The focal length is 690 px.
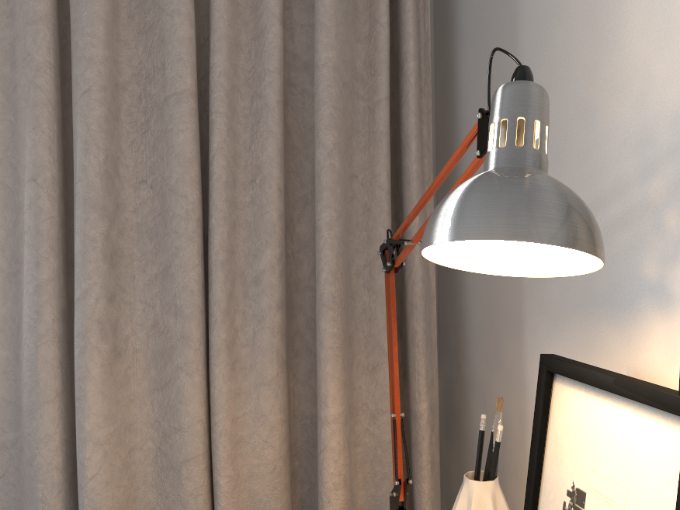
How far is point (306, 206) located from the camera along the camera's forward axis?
4.18ft

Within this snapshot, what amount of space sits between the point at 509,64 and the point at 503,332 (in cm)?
43

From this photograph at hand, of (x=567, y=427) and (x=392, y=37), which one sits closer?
(x=567, y=427)

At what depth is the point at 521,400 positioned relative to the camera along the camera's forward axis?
3.52ft

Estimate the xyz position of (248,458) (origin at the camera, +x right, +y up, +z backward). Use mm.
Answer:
(-157, -349, -1183)

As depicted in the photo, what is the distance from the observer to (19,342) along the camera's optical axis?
113cm

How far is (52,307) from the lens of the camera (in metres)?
1.11

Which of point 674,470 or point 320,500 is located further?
point 320,500

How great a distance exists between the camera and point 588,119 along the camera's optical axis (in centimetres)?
88

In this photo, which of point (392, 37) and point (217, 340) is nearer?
point (217, 340)

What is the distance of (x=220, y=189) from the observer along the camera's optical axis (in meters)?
1.17

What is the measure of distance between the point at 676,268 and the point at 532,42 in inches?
17.2

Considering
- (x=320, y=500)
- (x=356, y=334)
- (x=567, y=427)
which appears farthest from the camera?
(x=356, y=334)

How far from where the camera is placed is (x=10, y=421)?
44.9 inches

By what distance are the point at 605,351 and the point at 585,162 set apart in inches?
9.5

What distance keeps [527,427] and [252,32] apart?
0.81 meters

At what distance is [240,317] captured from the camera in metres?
1.19

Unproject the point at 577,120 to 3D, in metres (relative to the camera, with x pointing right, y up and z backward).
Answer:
(0.31, 0.18, -0.91)

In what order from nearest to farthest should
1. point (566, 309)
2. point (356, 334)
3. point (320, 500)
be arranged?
point (566, 309), point (320, 500), point (356, 334)

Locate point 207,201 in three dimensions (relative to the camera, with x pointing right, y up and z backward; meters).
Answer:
(-0.24, 0.10, -1.24)

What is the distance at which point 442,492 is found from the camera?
141 centimetres

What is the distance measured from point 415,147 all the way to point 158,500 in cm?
75

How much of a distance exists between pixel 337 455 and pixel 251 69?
2.25 feet
